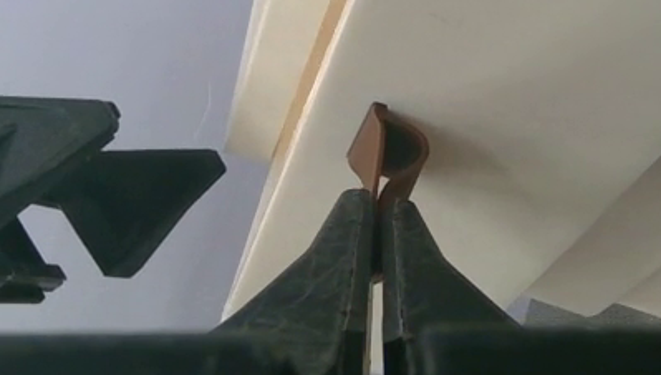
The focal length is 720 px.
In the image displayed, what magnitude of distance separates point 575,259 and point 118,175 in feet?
0.686

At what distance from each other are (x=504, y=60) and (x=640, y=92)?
0.099 ft

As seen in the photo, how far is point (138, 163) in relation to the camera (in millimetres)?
344

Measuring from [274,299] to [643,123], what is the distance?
0.334 feet

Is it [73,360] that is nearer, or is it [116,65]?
[73,360]

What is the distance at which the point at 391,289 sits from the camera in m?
0.097

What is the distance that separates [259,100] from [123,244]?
119 mm

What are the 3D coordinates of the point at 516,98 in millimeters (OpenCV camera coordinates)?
(42, -20, 156)

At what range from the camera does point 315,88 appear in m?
0.165

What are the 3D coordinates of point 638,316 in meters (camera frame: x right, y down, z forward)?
(0.173, 0.072, 0.394)

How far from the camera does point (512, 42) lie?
0.146m

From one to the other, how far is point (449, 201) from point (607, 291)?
0.139 meters

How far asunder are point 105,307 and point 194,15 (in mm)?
250

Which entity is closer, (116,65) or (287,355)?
(287,355)

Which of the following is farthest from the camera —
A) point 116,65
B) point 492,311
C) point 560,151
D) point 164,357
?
point 116,65

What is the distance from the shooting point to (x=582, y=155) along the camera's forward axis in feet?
0.537

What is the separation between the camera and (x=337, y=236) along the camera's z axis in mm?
116

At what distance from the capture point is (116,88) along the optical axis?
1.972 feet

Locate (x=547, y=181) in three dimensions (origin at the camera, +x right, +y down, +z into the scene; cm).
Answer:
(5.3, -0.1, 17.2)

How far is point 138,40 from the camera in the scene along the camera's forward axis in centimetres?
60.2

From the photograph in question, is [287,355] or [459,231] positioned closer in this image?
[287,355]

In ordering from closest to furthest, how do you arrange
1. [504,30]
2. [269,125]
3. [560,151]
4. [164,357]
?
1. [164,357]
2. [504,30]
3. [560,151]
4. [269,125]

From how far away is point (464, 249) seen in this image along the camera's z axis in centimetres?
19.6
